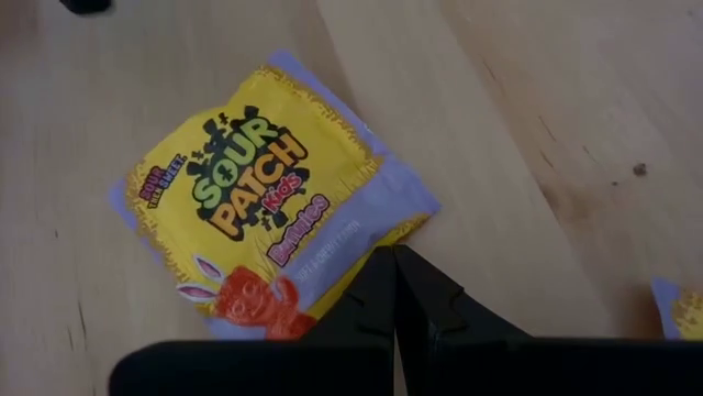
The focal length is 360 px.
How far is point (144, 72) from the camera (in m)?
0.14
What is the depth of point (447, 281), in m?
0.08
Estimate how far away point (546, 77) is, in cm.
12.5
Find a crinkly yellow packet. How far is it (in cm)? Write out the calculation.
Location: (261, 199)
Endpoints: (177, 289), (358, 120)
Apparent span = sqrt((358 - 177)^2 + (289 - 120)^2) = 248 px
Real span: about 7.7 cm
Depth = focal length * real span / apparent span = 360 * 7.7 / 248 = 11.2 cm
